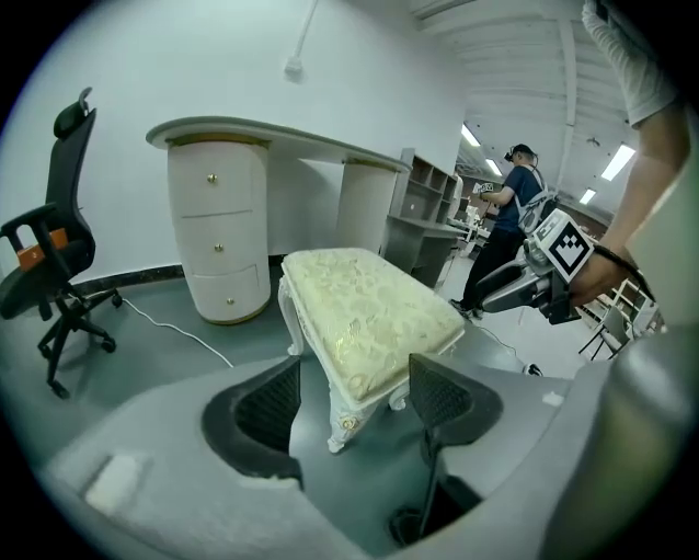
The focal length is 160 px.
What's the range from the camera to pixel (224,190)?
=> Approximately 419 mm.
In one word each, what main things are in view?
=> Stool, desk, chair, shelves, person, gripper, cable
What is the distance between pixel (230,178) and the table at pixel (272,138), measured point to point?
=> Approximately 197 mm.
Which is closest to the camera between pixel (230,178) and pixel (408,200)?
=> Pixel (230,178).
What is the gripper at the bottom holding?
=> Nothing, it's open
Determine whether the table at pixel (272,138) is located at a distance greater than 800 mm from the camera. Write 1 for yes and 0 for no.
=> 0
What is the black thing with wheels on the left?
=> An office chair
